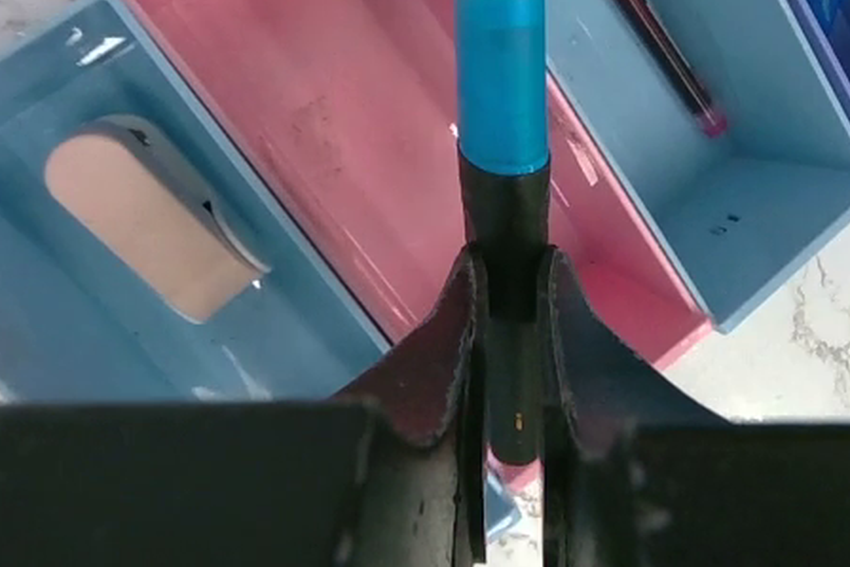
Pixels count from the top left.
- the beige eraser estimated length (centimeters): 6.0
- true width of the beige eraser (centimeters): 2.2
